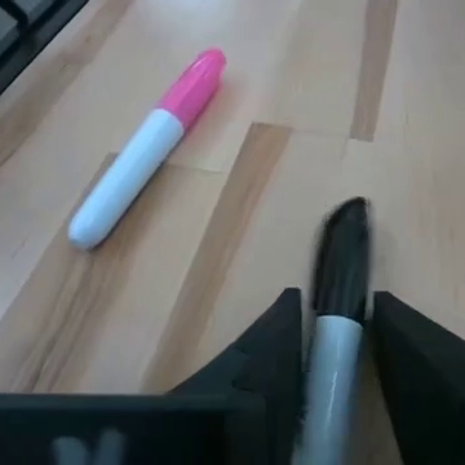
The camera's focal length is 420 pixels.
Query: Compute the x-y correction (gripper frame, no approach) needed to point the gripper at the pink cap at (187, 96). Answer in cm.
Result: left: 4.1 centimeters / up: 5.1 centimeters
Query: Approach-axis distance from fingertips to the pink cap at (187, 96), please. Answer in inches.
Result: 1.0 inches
